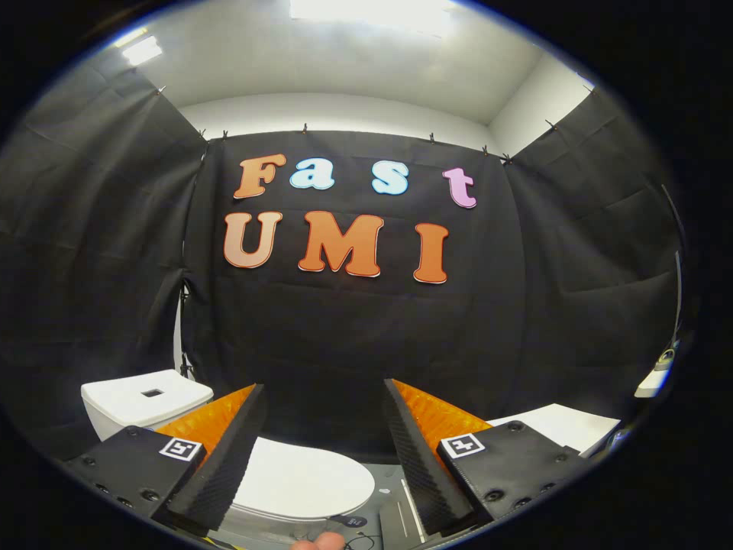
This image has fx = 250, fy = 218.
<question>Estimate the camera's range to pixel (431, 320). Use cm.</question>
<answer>118.9 cm</answer>
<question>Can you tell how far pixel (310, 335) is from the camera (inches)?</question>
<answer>46.2 in</answer>
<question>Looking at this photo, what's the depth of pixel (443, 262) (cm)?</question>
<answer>124.2 cm</answer>
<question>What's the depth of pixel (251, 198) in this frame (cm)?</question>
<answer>128.4 cm</answer>
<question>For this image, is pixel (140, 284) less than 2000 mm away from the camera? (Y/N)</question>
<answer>Y</answer>
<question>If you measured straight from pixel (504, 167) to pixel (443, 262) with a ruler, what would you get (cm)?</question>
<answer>107.1 cm</answer>
